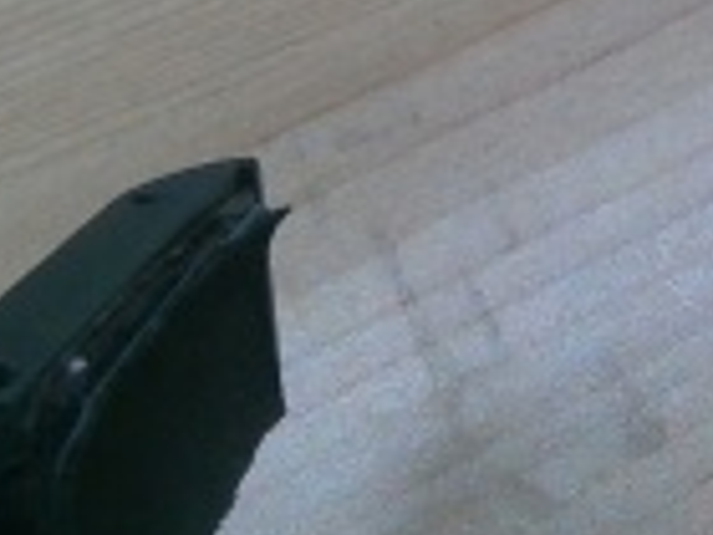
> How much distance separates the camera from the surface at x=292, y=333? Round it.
Depth: 6 inches.
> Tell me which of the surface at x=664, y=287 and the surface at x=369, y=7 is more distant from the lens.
I think the surface at x=369, y=7.
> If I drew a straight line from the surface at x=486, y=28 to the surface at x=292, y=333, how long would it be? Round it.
Roughly 2 inches in a straight line.
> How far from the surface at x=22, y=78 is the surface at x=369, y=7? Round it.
I'd say 2 inches.
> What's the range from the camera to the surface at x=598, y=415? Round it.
6 inches.
